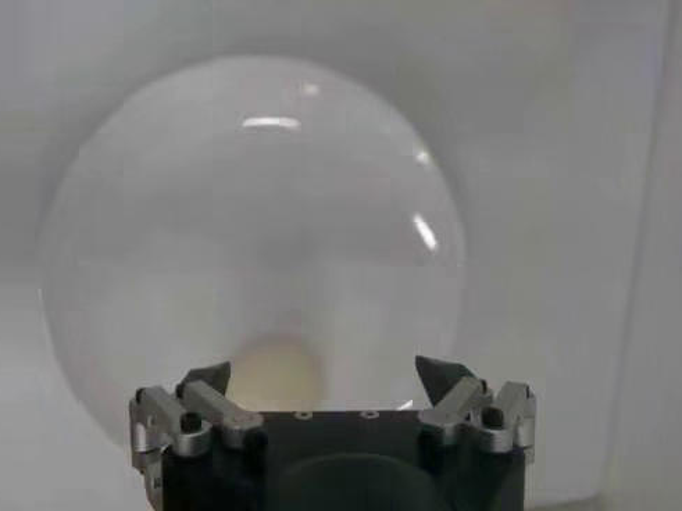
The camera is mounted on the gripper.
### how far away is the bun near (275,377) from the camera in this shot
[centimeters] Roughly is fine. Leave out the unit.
35

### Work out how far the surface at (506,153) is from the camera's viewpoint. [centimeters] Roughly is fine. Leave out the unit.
42

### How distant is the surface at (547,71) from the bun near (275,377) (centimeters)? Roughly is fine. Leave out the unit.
36

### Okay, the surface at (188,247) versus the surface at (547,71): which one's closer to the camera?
surface at (188,247)

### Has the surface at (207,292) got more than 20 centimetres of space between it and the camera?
yes

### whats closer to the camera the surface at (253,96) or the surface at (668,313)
surface at (253,96)

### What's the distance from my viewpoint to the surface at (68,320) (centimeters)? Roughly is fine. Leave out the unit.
30

